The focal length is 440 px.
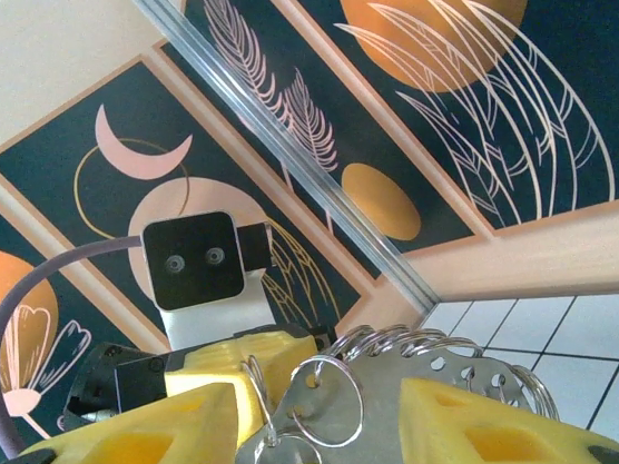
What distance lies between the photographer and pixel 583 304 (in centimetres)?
55.2

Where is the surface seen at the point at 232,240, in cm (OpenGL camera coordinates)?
(-3.7, -0.4, -20.8)

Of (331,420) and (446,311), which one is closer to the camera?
(331,420)

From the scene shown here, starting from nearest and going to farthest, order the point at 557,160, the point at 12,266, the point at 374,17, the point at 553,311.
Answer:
the point at 557,160
the point at 374,17
the point at 553,311
the point at 12,266

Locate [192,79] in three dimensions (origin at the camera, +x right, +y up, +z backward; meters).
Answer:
(-0.221, 0.287, -0.829)

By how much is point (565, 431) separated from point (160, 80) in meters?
0.862

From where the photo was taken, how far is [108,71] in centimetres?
77.9

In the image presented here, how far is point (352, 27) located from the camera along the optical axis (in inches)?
22.13

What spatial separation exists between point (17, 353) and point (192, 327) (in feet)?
2.033

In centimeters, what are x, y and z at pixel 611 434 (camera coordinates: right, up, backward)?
(27.6, -18.5, -39.5)

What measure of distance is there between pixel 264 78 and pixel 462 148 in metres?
0.381

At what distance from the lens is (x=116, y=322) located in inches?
28.22

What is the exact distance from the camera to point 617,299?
1.694 feet

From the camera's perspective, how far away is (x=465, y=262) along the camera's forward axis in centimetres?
74.1

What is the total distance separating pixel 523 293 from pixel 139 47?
78.4 centimetres

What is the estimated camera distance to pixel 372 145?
2.290 ft

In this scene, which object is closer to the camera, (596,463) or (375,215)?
(596,463)

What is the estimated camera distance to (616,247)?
0.512 meters

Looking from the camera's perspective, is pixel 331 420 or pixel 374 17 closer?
pixel 331 420

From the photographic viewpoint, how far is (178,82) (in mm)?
819

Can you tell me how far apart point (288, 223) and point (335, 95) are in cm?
27.1

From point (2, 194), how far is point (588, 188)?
82.3 cm

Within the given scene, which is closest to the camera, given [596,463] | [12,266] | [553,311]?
[596,463]
